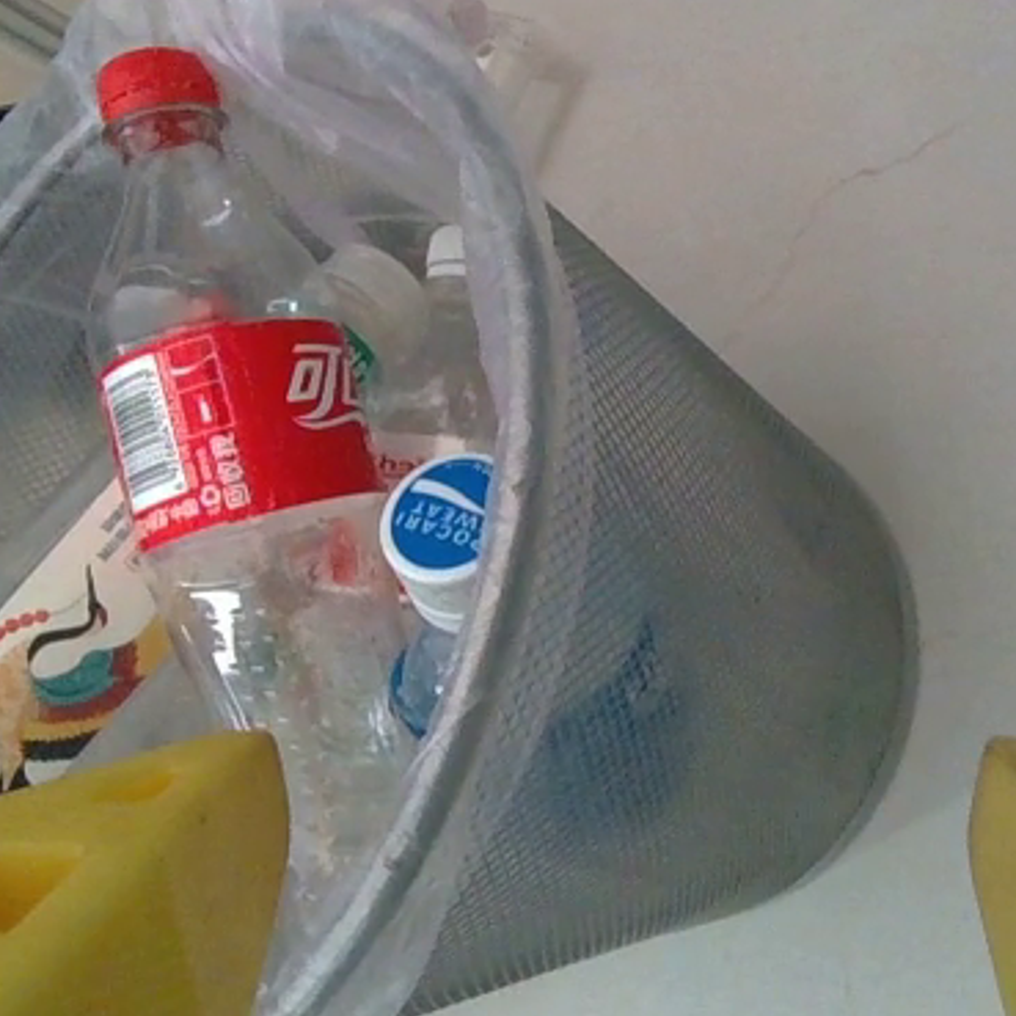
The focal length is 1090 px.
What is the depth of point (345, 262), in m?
0.29
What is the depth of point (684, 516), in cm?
24.5
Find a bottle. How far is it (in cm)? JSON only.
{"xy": [218, 337], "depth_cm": 25.0}
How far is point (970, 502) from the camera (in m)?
0.42
